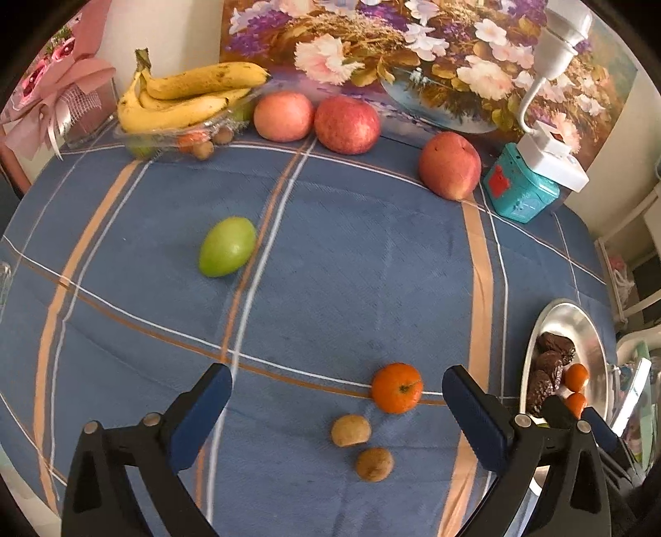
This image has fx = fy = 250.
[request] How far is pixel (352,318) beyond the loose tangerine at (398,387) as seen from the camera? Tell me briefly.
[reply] By about 0.039 m.
